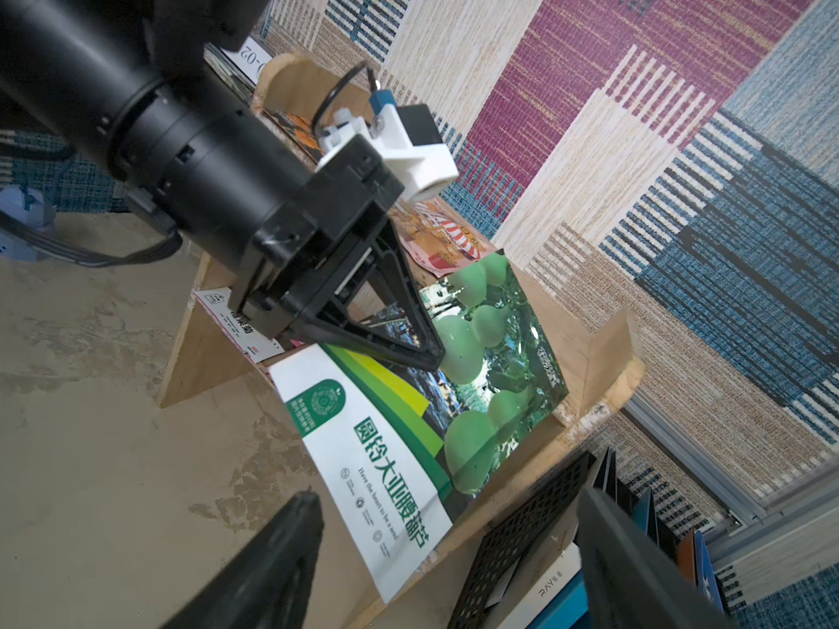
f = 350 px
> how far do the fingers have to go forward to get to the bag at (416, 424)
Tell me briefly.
Around 8.0 cm forward.
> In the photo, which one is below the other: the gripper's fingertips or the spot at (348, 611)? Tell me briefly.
In the photo, the spot at (348, 611) is below the gripper's fingertips.
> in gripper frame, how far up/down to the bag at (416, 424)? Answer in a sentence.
You'd move 4.5 cm down.
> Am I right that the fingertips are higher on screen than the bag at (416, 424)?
No.
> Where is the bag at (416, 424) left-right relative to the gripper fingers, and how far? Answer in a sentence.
I'd say 1.9 cm left.
